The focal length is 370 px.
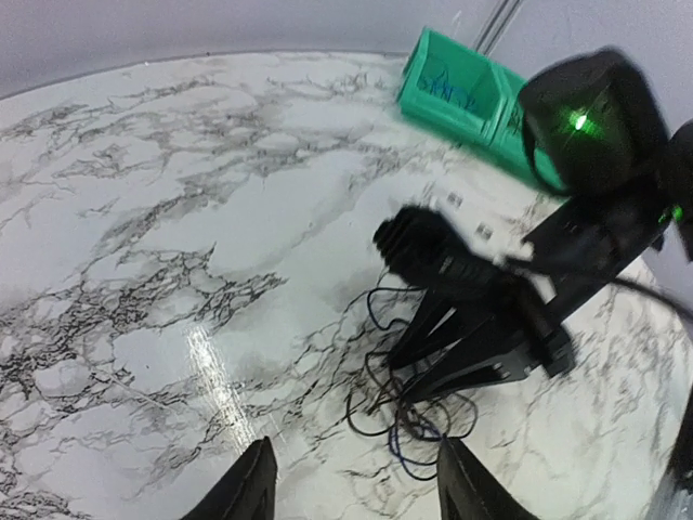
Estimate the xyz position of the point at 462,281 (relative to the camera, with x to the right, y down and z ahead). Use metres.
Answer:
(0.046, 0.006, 0.150)

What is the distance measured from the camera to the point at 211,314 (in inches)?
8.71

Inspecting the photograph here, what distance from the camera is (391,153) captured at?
37.2cm

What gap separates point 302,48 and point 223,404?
491 mm

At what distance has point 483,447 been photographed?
0.758 feet

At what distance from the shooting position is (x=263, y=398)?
205 millimetres

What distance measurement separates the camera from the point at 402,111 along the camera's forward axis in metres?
0.417

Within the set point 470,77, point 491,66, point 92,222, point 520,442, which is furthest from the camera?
point 470,77

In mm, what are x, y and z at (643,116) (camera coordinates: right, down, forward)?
(143, -74, 130)

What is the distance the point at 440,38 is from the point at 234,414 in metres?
0.529

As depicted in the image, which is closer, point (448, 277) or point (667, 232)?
point (448, 277)

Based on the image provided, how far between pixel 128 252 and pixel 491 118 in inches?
15.94

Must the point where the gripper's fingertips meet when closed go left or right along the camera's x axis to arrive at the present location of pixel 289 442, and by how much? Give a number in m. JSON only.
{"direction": "left", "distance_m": 0.038}

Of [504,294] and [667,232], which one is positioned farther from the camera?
[667,232]

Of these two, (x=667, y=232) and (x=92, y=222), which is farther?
(x=667, y=232)

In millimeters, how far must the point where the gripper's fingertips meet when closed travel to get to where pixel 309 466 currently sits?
120

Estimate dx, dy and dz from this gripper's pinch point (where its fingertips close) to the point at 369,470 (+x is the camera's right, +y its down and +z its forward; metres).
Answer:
(0.009, 0.072, 0.108)

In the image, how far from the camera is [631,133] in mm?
137

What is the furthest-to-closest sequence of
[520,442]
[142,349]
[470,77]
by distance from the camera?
[470,77] > [520,442] > [142,349]

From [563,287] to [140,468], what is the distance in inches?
10.05

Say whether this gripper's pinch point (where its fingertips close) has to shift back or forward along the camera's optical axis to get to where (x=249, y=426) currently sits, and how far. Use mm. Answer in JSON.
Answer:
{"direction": "forward", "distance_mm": 100}

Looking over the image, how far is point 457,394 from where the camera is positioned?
24.9 cm

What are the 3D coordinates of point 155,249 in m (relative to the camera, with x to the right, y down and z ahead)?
(-0.138, -0.012, 0.230)

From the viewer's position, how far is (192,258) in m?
0.237

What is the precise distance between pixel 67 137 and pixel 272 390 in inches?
11.43

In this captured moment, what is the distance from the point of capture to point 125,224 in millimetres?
230

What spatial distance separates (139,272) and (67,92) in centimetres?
25.4
